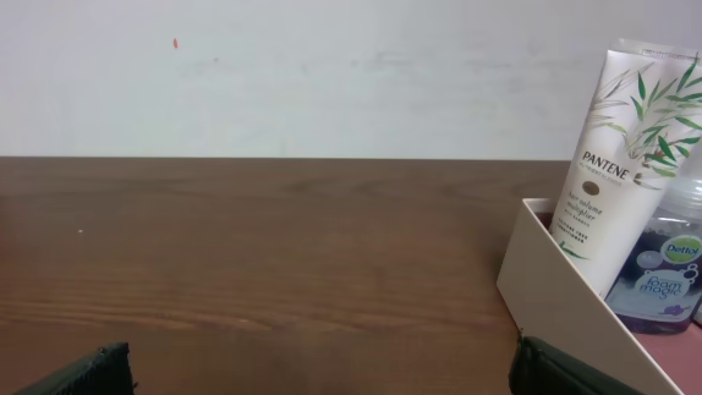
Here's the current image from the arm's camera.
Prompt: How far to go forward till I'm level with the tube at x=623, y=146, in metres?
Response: 0.160 metres

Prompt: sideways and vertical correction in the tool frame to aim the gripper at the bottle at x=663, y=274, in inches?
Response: right 9.9 inches, then down 3.5 inches

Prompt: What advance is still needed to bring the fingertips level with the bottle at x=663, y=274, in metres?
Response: 0.167 metres

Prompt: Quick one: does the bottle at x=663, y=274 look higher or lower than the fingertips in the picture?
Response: higher

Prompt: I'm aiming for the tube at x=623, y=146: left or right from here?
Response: right

